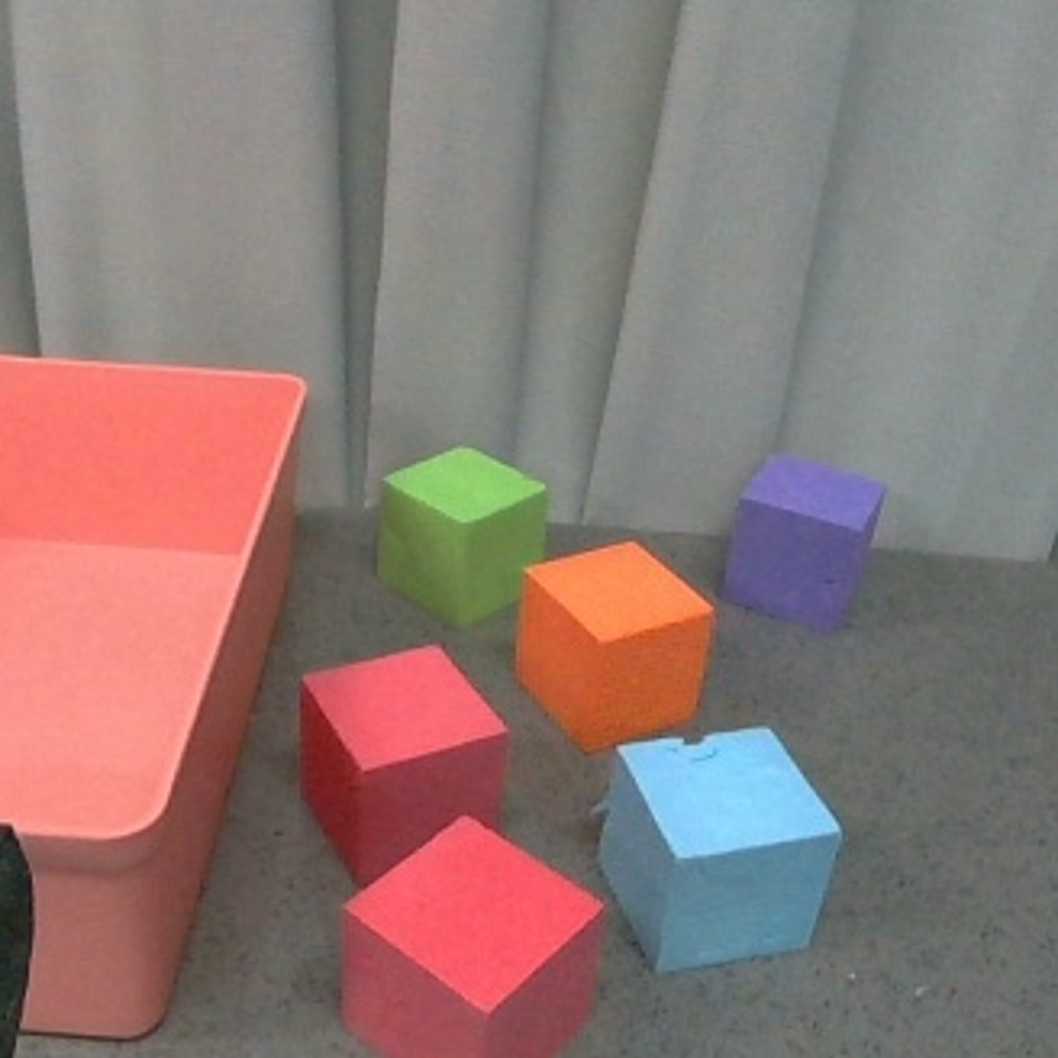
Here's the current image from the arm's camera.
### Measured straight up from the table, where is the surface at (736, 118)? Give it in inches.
9.0 inches

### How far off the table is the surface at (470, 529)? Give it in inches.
2.2 inches

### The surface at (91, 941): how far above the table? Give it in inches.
2.2 inches

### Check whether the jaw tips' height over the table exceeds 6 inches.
Yes

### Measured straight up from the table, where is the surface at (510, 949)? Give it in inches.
2.3 inches

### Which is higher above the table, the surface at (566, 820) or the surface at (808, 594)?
The surface at (808, 594)

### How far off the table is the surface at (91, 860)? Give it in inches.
3.7 inches

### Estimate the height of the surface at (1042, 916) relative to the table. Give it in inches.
0.0 inches

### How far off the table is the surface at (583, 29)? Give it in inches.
10.1 inches

